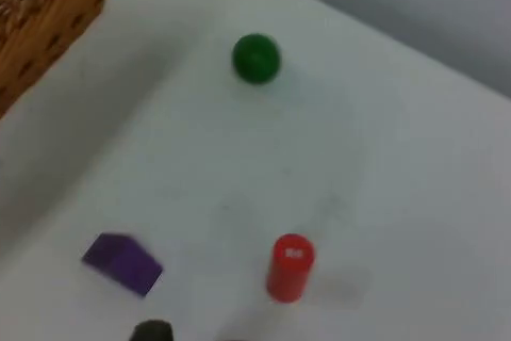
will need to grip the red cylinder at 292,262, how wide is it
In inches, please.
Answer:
Approximately 1.1 inches.
